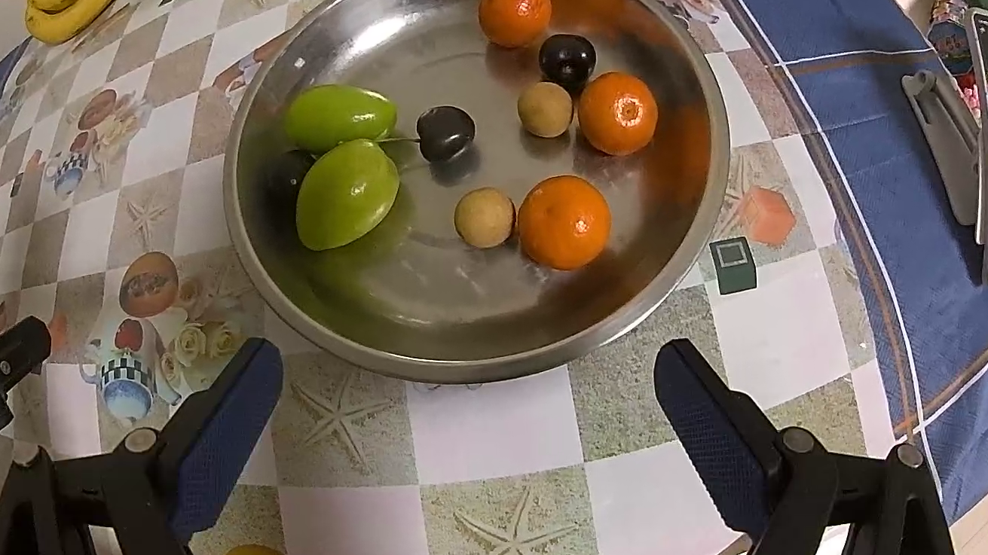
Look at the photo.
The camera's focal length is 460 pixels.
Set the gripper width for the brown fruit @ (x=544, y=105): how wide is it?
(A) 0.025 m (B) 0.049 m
A
